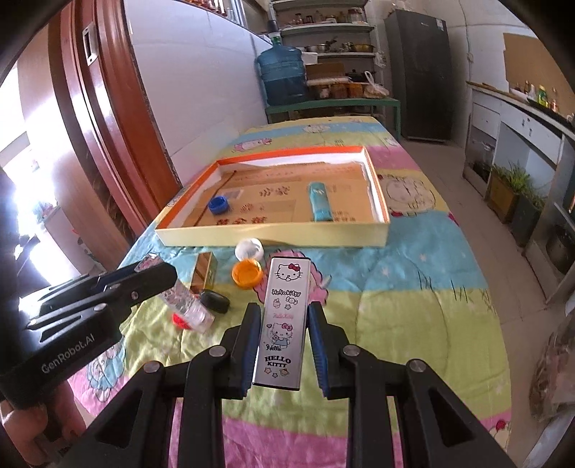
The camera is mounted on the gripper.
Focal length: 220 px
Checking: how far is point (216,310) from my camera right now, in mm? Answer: approx. 197 mm
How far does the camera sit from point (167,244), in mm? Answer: approx. 289 mm
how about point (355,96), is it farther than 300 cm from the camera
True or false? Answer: false
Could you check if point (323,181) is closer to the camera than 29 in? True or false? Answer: true
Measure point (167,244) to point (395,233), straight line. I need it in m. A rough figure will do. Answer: approx. 0.30 m
